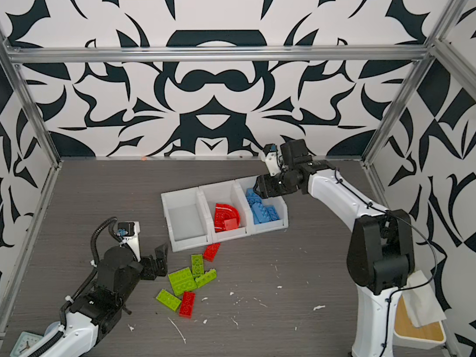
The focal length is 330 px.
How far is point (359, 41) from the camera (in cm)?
95.0
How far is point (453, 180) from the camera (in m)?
0.877
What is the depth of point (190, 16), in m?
0.895
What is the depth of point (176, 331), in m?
0.851
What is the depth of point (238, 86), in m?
1.061
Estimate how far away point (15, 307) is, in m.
0.890
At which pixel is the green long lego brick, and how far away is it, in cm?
(197, 260), 94.8 cm
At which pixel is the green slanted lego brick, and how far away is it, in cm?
(209, 277), 92.9 cm
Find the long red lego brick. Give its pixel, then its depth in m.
(210, 253), 0.979 m
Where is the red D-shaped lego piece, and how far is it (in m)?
(225, 217), 1.038 m
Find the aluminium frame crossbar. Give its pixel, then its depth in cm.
(4, 54), 93.7 cm
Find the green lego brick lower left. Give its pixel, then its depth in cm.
(167, 298), 88.3 cm
